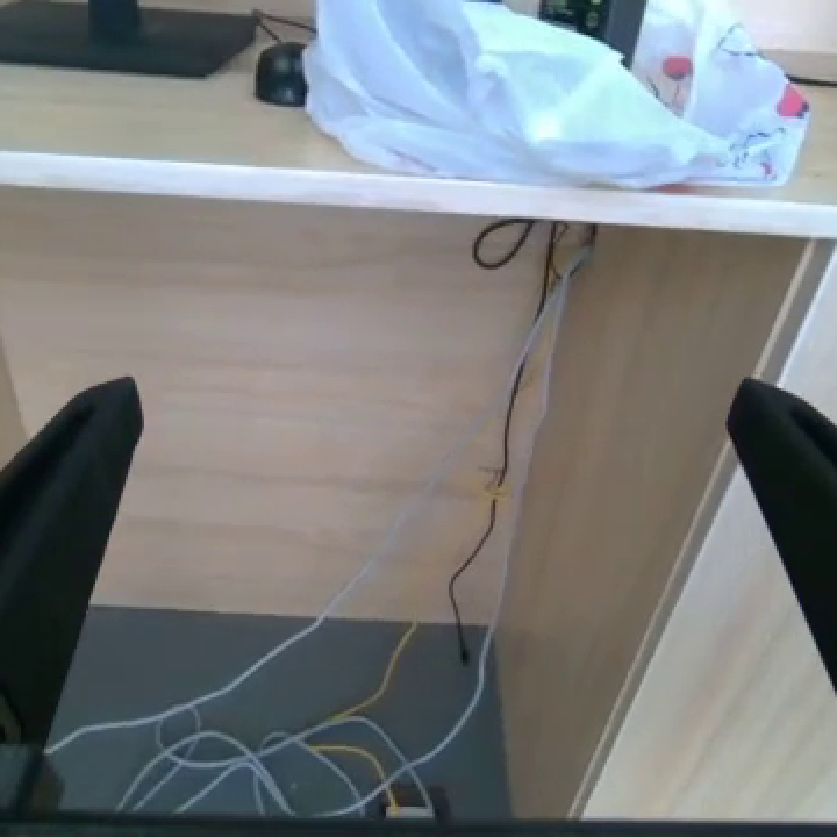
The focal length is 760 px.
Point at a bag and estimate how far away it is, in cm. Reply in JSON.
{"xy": [445, 56], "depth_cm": 35.5}
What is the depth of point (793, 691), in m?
0.66
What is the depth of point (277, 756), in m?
1.13
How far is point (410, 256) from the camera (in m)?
0.93
